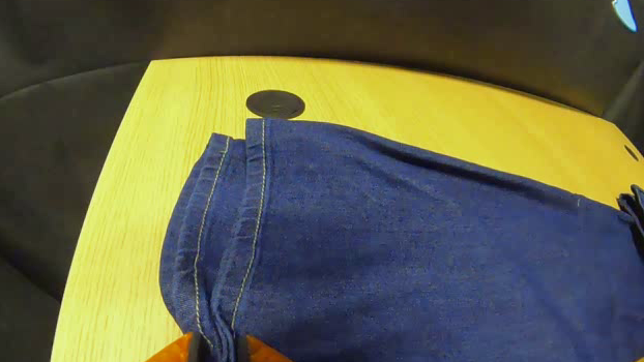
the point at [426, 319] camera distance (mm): 137
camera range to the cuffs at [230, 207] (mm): 162
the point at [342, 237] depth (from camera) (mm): 158
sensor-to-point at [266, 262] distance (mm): 141
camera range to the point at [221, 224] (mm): 153
